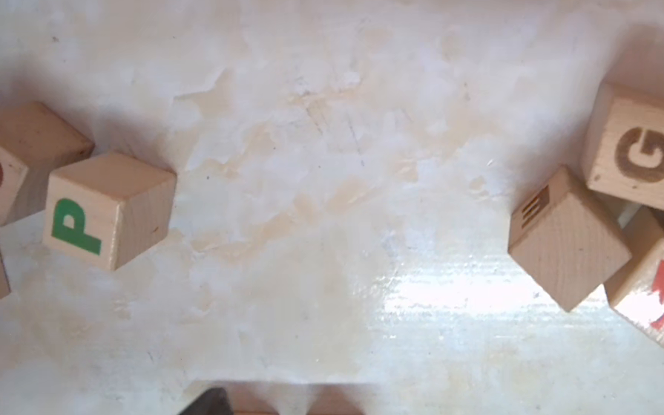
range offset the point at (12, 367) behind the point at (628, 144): 7 inches
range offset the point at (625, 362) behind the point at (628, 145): 2 inches
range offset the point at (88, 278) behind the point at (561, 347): 3 inches
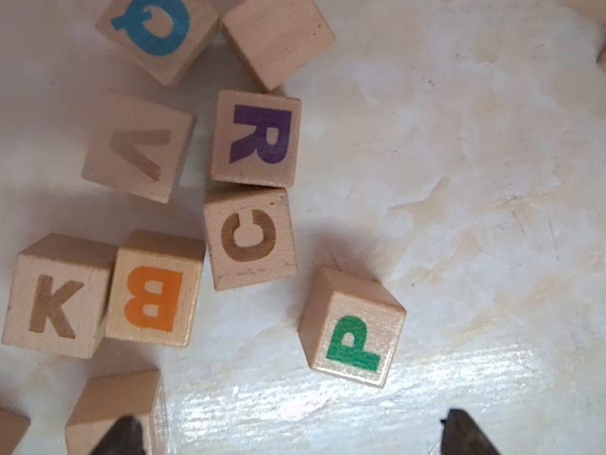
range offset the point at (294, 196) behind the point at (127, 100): 2 inches
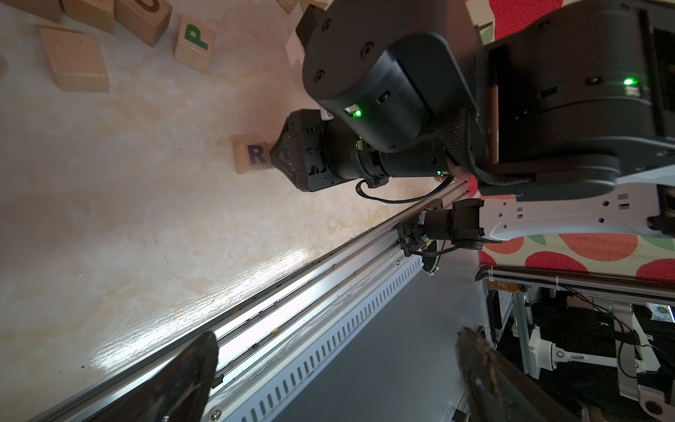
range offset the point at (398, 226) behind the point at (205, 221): 9 inches
